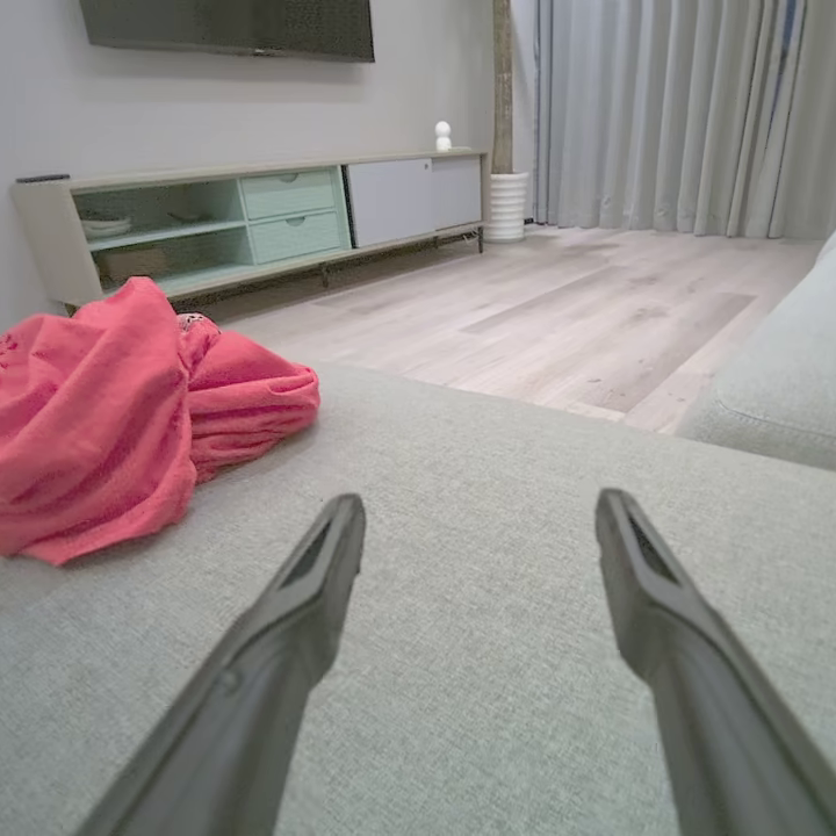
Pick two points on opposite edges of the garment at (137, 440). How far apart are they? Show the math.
True size ≈ 13.4 cm
Edges: (46, 314), (187, 510)
Size in the image = √((187 - 46)² + (510 - 314)²) = 241 px
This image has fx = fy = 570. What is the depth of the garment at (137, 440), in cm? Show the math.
Distance from the camera = focal length · true size / size in the image = 570 · 13.4 / 241 = 31.7 cm
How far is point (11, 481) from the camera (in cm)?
27.1
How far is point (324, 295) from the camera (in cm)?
237.0
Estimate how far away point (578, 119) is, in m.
3.52
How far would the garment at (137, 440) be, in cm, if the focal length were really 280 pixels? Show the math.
Distance from the camera = focal length · true size / size in the image = 280 · 13.4 / 241 = 15.6 cm
